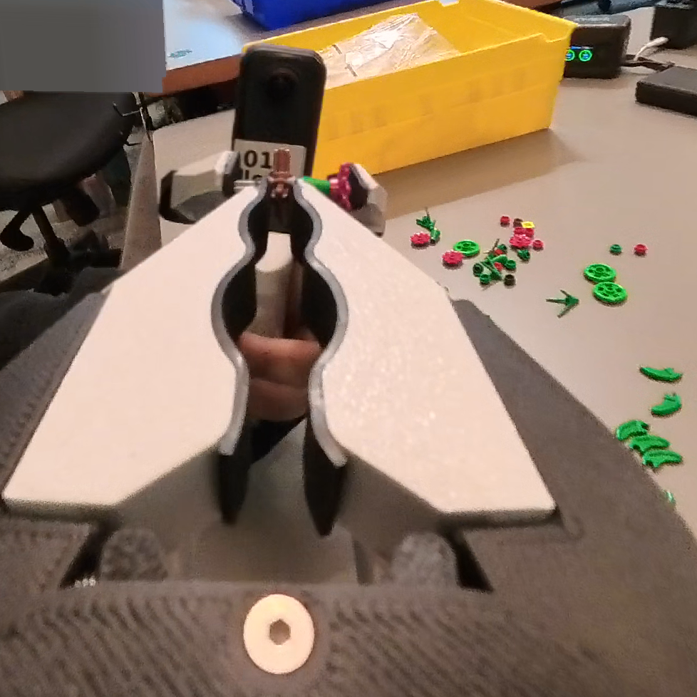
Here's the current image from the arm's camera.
What depth does the camera see the spot at <89, 183> at? Tell me briefly.
Roughly 67.3 inches.

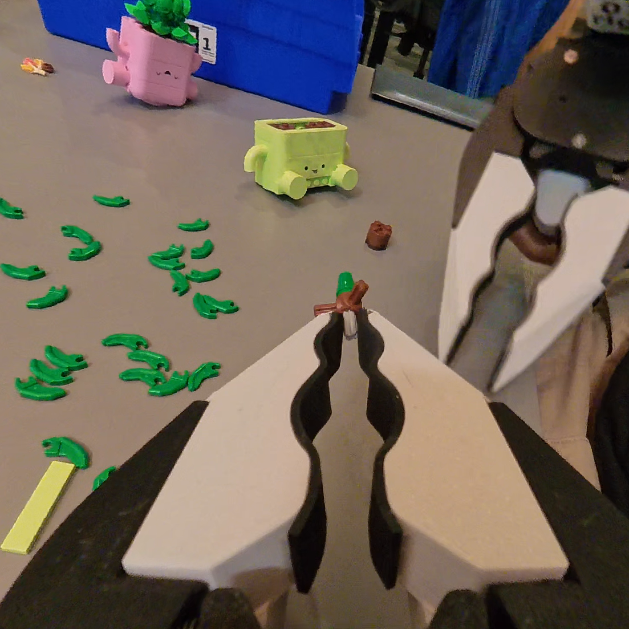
What depth does the camera see the lime flat tile at pixel <37, 506> at? Tell me briefly.
Roughly 6.3 inches.

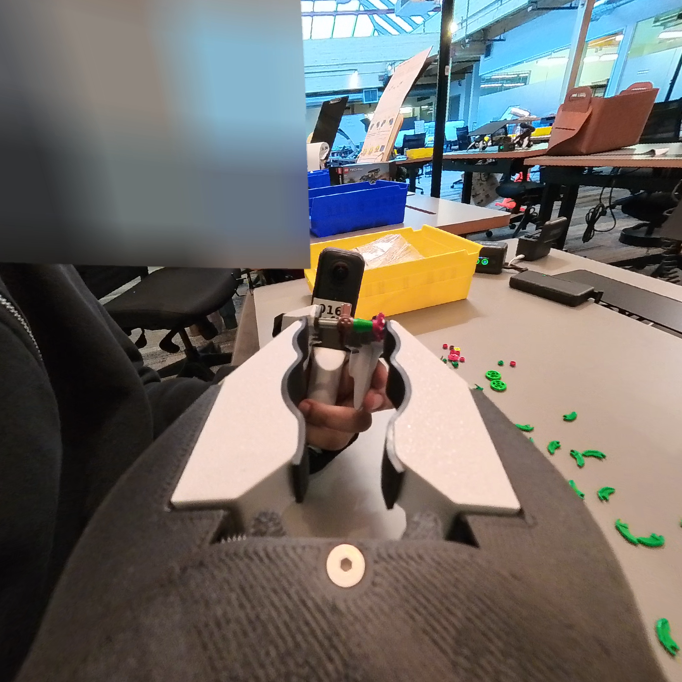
What depth does the camera see the yellow bin at pixel <418, 275> at? Tell me briefly.
Roughly 21.3 inches.

